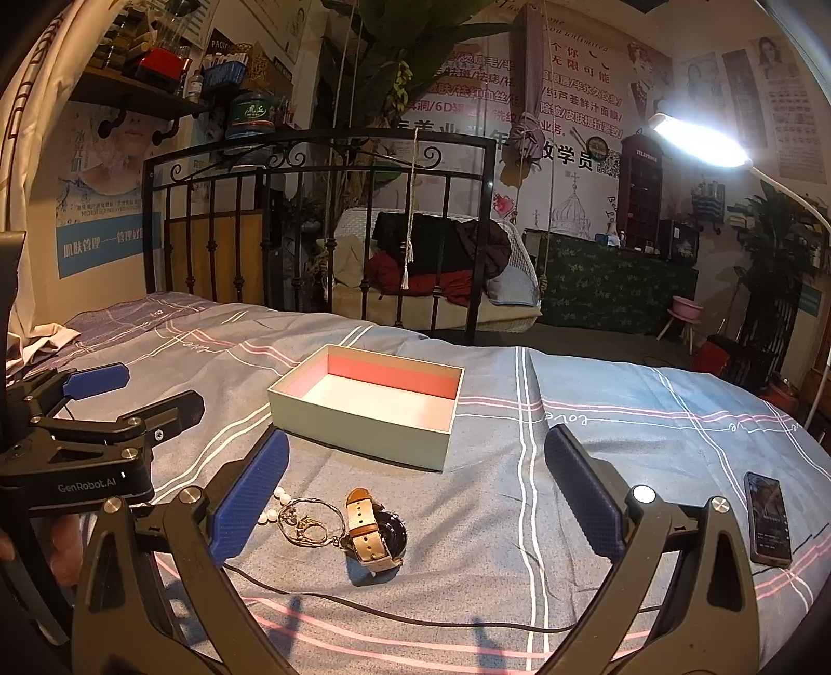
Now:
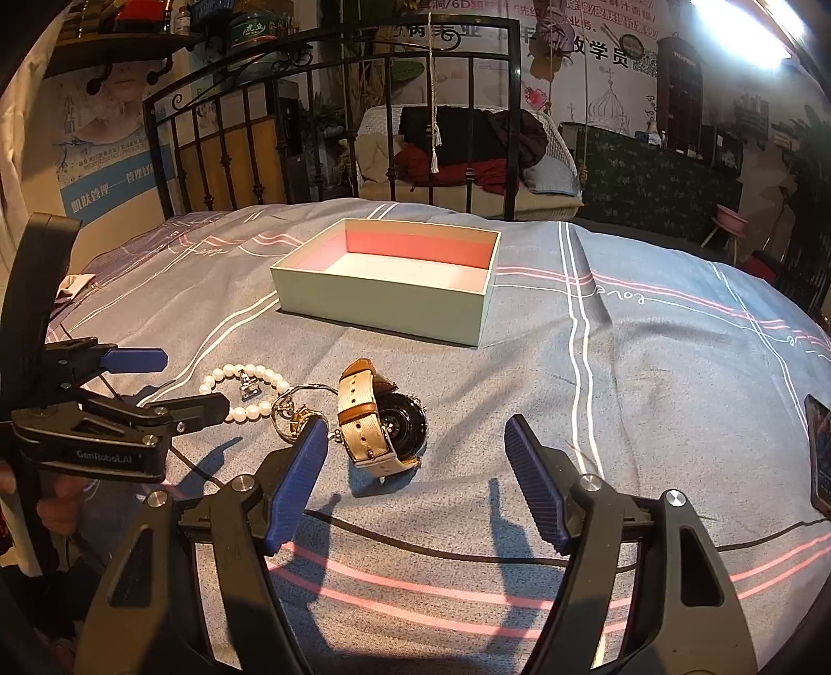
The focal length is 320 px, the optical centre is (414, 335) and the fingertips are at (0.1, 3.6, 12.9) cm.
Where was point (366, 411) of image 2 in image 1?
[371, 529]
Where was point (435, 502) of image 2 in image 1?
[417, 588]
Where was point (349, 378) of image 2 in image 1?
[354, 504]
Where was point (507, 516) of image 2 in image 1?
[470, 597]
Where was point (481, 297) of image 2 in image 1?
[446, 435]
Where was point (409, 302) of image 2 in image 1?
[386, 435]
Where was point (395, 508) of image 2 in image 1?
[389, 593]
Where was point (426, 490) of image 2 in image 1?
[409, 581]
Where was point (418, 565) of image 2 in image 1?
[408, 630]
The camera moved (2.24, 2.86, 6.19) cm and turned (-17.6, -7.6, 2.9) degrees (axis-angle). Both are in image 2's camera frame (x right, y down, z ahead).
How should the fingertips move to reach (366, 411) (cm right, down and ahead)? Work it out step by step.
Match in image 1: (371, 529)
Lens distortion: too large to triangulate
Depth ≈ 12.7 cm
Right of the camera = (x − centre x) × depth / focal length = (366 − 414) × 12.7 / 320 = -1.9 cm
Down from the camera = (y − centre y) × depth / focal length = (411 − 335) × 12.7 / 320 = 3.0 cm
From the fingertips = (right, down, depth) − fingertips = (-1.9, 3.0, 12.7) − (0.1, 3.6, 12.9) = (-2.0, -0.6, -0.2) cm
If I closed now, would that point be between the fingertips? maybe
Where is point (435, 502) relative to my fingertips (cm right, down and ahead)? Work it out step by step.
Match in image 1: (417, 588)
Lens distortion: too large to triangulate
Depth ≈ 13.3 cm
Right of the camera ≈ 1.0 cm
Down from the camera ≈ 7.7 cm
From the fingertips = (right, down, depth) − fingertips = (1.0, 7.7, 13.3) − (0.1, 3.6, 12.9) = (0.9, 4.1, 0.4) cm
If I closed now, would that point be between the fingertips? no
